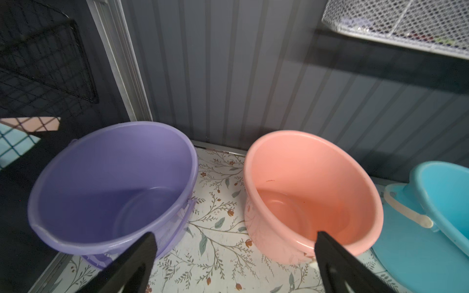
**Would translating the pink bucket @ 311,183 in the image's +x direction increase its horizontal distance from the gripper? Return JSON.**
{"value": true}

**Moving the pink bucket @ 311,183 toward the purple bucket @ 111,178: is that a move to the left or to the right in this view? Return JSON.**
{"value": "left"}

